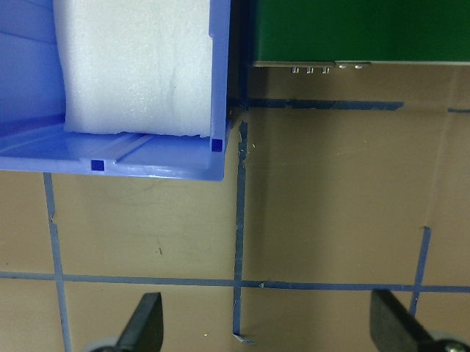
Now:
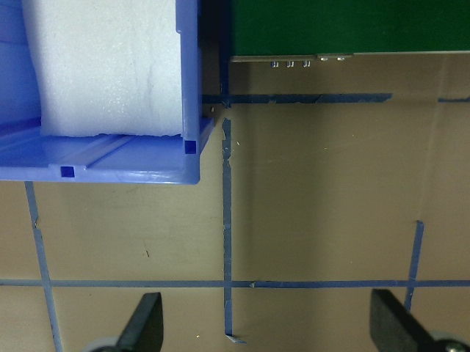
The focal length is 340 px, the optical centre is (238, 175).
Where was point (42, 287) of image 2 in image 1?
[54, 282]
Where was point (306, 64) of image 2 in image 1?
[325, 71]
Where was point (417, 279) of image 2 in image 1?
[423, 283]
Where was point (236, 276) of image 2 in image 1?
[246, 275]
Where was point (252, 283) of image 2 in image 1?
[262, 283]
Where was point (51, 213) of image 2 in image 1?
[67, 208]
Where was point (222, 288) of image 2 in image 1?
[231, 287]
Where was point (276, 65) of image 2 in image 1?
[296, 71]
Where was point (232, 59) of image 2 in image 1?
[255, 64]
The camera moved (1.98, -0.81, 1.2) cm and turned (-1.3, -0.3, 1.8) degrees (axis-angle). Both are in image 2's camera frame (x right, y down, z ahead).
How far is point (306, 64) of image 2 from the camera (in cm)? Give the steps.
In image 1: (325, 71)
Lens distortion: small
Without the rotation = (325, 71) rotated by (1.3, 0.3, -1.8) degrees = (324, 60)
Parallax in x = 324 - 306 = 18 px
Pixels from centre = 324 - 238 = 86 px
Depth = (focal length * move right - pixels from centre * move ahead) / parallax = (340 * 1.98 - 86 * 1.2) / 18 = (673.2 - 103.2) / 18 = 570 / 18 = 31.7 cm
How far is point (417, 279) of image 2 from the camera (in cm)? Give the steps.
In image 1: (423, 283)
Lens distortion: small
Without the rotation = (423, 283) rotated by (1.3, 0.3, -1.8) degrees = (427, 269)
Parallax in x = 427 - 417 = 10 px
Pixels from centre = 427 - 238 = 189 px
Depth = (focal length * move right - pixels from centre * move ahead) / parallax = (340 * 1.98 - 189 * 1.2) / 10 = (673.2 - 226.8) / 10 = 446.4 / 10 = 44.6 cm
